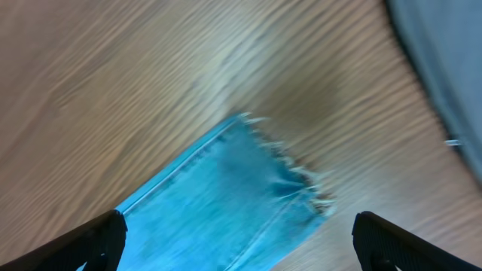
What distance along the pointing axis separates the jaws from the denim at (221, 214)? 15.9 cm
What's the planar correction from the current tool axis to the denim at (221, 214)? Left 2.2 cm / down 14.1 cm
